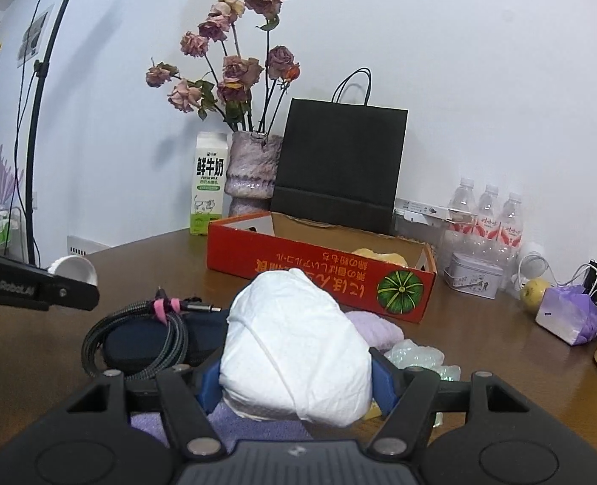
### In this picture, how far from the camera is point (291, 235)? Tell me briefly.
The camera sees point (291, 235) at a depth of 0.648 meters.

### In this picture, how far from the camera is the red box at (319, 270)? Tell me briefly.
The camera sees the red box at (319, 270) at a depth of 0.404 meters.

### In this picture, how far from the camera is point (494, 406)? Tell me briefly.
The camera sees point (494, 406) at a depth of 0.069 meters.

### In this picture, how far from the camera is point (267, 93)? Tell me briefly.
The camera sees point (267, 93) at a depth of 0.596 meters.

### In this picture, how far from the camera is point (305, 358)? Tell me briefly.
The camera sees point (305, 358) at a depth of 0.116 meters.

